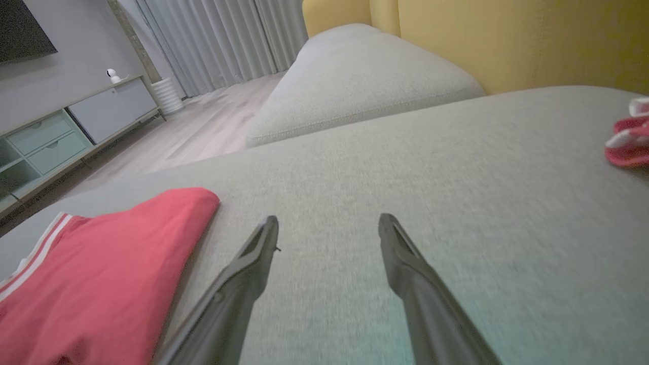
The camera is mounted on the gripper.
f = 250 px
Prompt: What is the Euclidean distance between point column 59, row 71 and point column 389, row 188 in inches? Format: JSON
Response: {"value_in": 118.0}

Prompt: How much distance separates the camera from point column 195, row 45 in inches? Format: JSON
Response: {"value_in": 124.4}

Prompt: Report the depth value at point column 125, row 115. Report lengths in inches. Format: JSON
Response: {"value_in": 87.1}

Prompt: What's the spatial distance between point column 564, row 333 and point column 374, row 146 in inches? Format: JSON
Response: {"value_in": 8.7}

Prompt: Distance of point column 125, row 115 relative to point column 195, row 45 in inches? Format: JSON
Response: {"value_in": 61.6}

